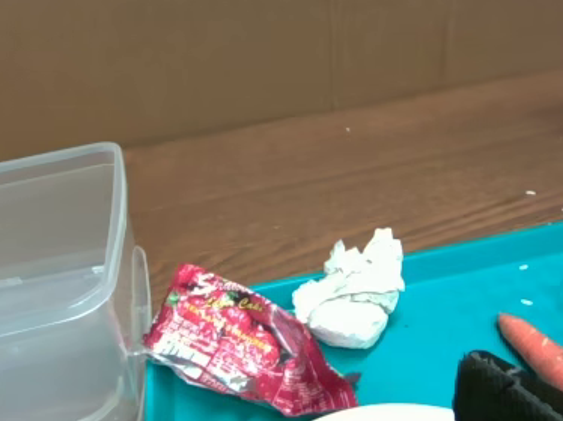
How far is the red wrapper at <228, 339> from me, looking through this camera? I'd say 0.288 m.
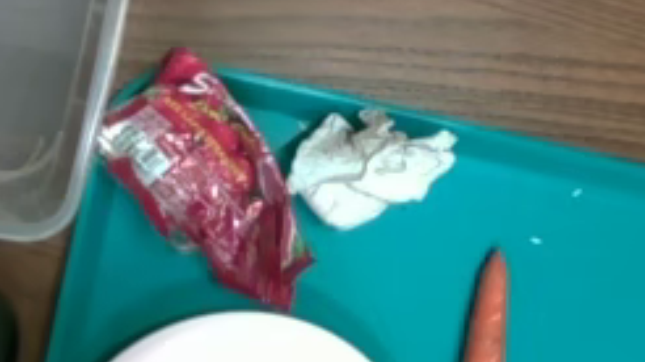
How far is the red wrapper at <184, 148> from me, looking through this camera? I'd say 0.406 m.
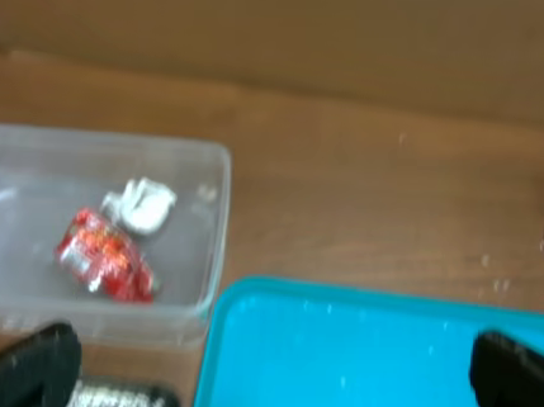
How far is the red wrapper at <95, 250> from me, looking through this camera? I'd say 0.449 m.
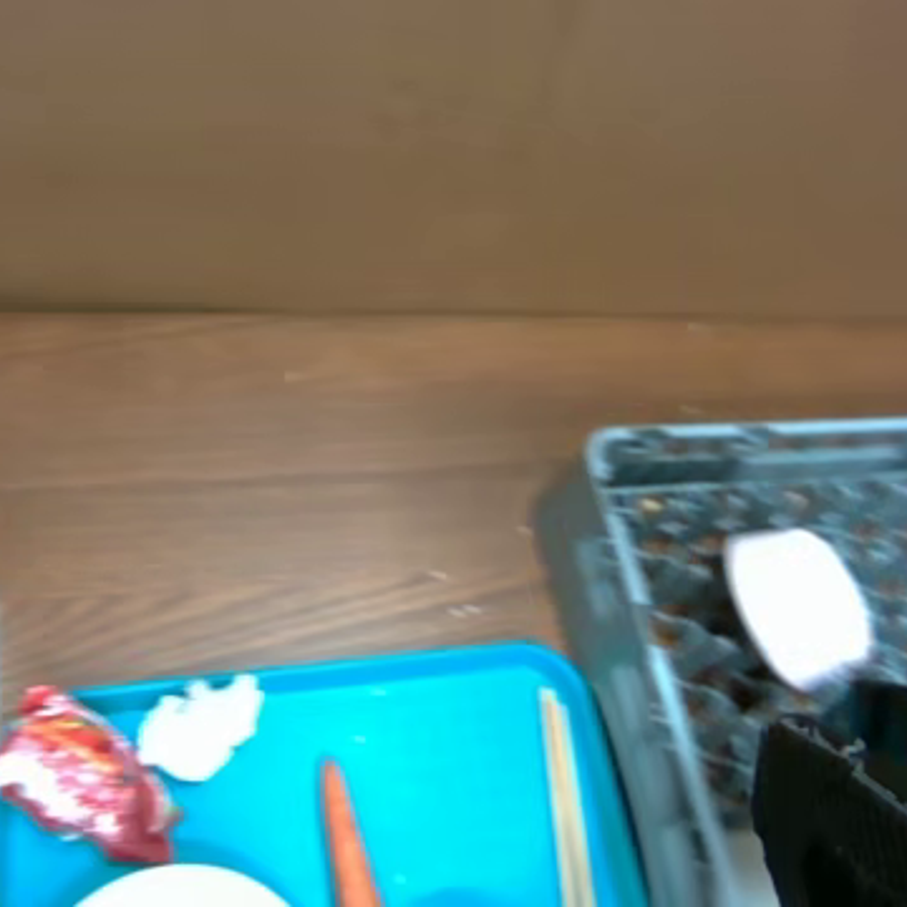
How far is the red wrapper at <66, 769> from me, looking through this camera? I'd say 0.504 m.
